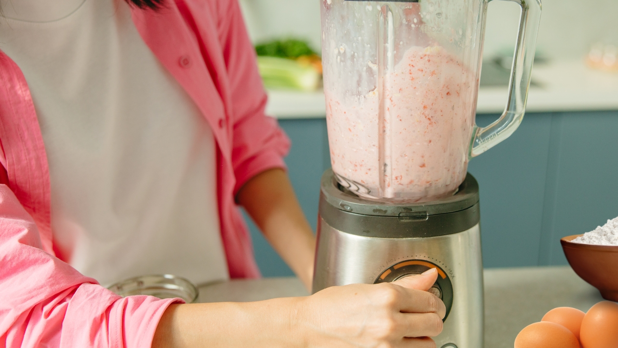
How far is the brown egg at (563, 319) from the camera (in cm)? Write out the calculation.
Edge pixels: (542, 317), (579, 336)
True size ~ 4.5 cm
Size in the image = sqrt((579 - 542)**2 + (336 - 317)**2) = 42 px
Focal length ~ 520 px
Distance = focal length * true size / size in the image = 520 * 4.5 / 42 = 55.7 cm
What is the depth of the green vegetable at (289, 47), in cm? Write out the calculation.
Edge pixels: (256, 52), (316, 52)
True size ~ 21.9 cm
Size in the image = 316 - 256 = 60 px
Distance = focal length * true size / size in the image = 520 * 21.9 / 60 = 189.8 cm
